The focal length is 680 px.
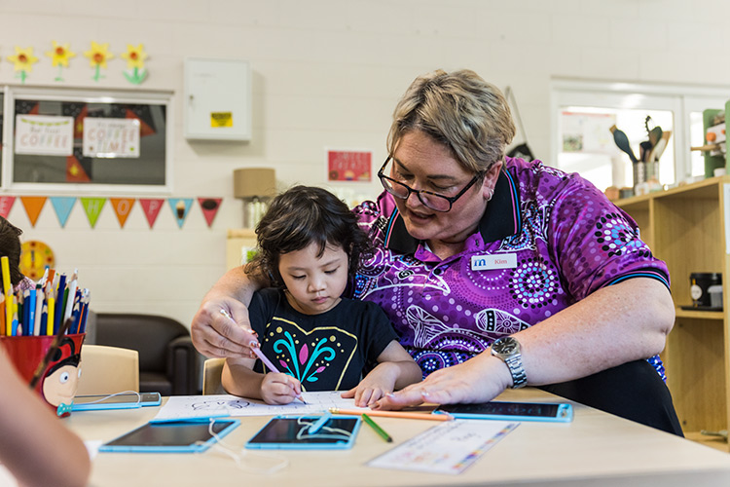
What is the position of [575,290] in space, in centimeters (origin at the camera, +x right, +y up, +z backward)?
(45, -10, -146)

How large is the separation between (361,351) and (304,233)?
293 mm

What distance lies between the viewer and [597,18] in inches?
199

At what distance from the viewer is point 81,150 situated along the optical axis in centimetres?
449

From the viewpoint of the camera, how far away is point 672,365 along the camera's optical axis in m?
3.51

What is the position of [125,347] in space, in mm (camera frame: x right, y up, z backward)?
(-1449, -626, -4133)

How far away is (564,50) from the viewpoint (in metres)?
5.02

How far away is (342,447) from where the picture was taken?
78 cm

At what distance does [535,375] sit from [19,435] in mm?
847

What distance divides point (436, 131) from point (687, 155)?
4383 mm

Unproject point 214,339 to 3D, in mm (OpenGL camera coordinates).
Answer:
(-286, -183, -1303)

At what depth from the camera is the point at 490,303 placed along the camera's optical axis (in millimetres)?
1492

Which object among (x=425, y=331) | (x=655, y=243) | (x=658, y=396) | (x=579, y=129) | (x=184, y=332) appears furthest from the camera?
(x=579, y=129)

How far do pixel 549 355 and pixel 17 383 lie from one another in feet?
2.90

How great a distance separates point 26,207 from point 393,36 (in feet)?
8.85

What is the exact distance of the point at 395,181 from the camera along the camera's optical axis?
5.22 ft

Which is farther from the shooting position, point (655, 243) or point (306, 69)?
point (306, 69)

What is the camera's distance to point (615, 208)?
148 centimetres

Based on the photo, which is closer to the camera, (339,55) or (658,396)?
(658,396)

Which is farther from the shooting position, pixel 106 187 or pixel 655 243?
pixel 106 187

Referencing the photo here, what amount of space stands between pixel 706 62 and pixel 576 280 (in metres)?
4.58

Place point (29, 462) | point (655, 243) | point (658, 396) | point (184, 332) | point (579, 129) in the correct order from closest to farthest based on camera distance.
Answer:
point (29, 462) < point (658, 396) < point (655, 243) < point (184, 332) < point (579, 129)

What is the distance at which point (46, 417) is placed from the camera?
0.54 meters
